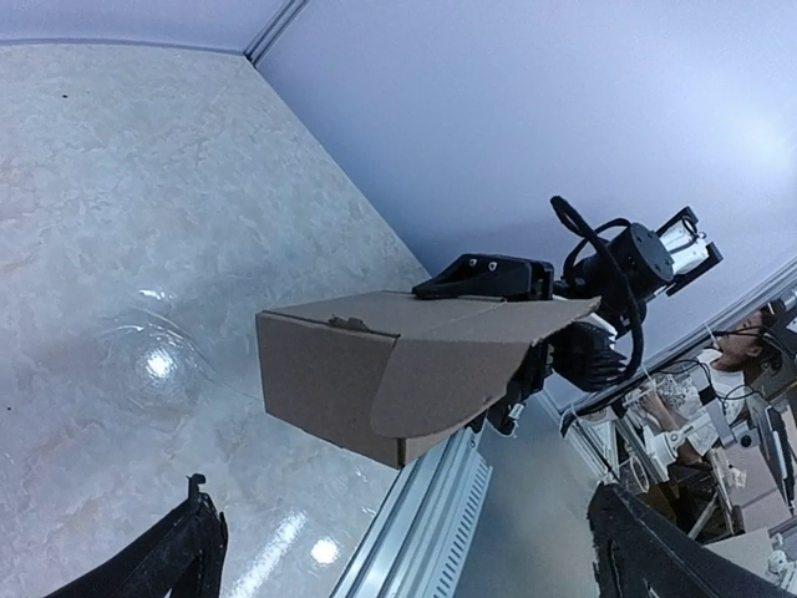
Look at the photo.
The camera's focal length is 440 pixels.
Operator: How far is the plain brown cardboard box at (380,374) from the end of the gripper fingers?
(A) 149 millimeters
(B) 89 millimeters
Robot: (B)
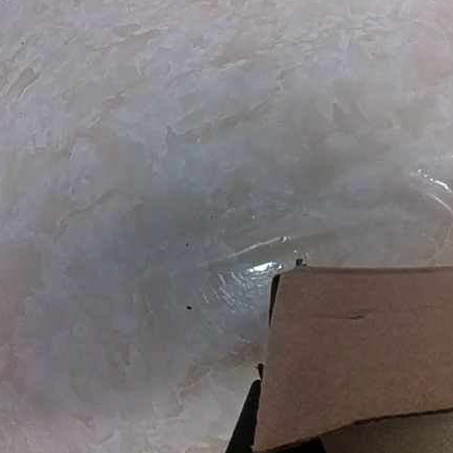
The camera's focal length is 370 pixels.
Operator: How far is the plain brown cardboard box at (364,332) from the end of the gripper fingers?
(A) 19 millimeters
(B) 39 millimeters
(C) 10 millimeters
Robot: (B)
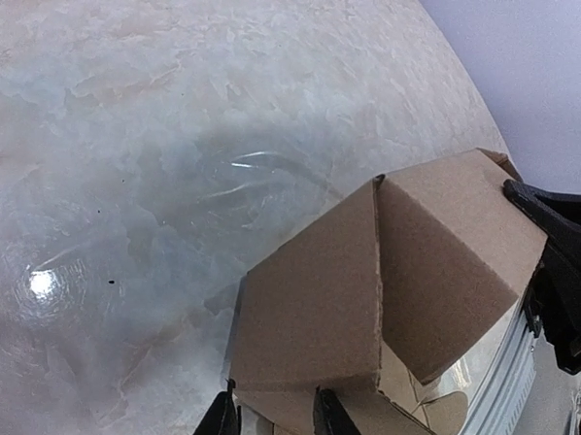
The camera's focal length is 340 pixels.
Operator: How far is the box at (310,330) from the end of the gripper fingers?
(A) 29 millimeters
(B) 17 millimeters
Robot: (A)
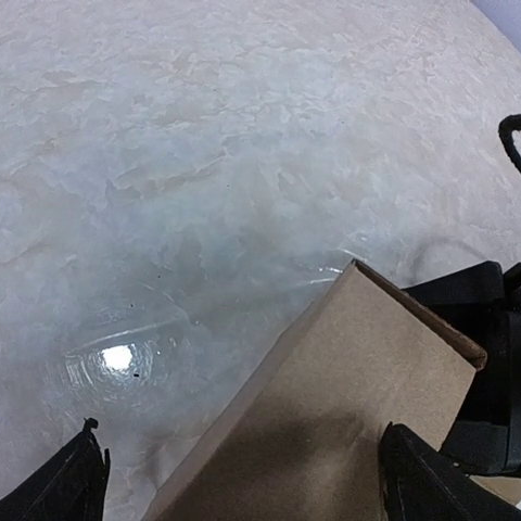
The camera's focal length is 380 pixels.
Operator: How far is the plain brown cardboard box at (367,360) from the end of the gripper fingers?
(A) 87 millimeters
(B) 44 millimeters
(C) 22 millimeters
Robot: (B)
